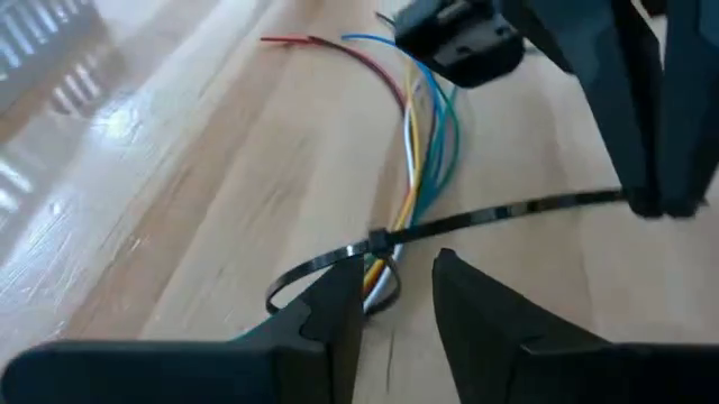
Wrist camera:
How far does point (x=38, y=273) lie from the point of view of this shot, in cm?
15.7cm
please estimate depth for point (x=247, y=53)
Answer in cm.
26.5cm
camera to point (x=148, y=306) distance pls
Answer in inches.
5.9in
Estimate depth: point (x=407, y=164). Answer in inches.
8.0in
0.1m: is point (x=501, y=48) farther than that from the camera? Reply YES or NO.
YES
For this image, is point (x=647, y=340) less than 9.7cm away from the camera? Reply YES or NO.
NO
